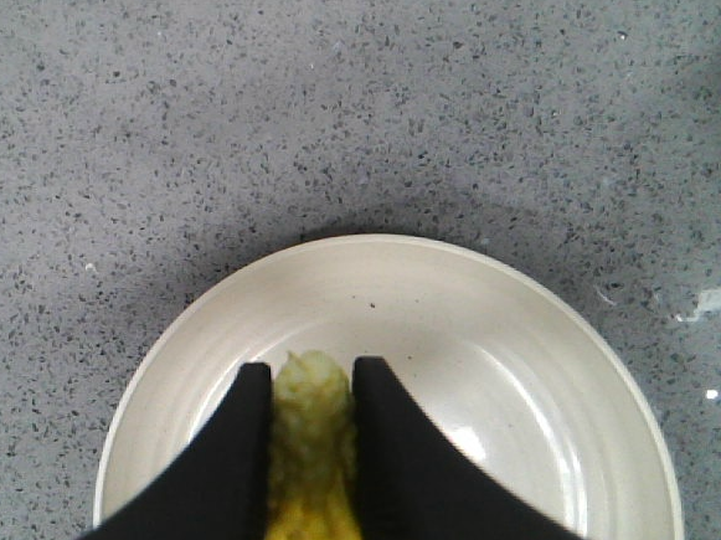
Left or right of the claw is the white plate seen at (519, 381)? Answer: I'd say right.
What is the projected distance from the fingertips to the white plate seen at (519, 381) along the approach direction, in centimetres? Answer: The white plate seen at (519, 381) is 9.1cm ahead.
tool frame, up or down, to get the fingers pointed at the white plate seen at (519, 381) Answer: Go down.
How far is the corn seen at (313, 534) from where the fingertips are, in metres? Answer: Roughly 0.025m.
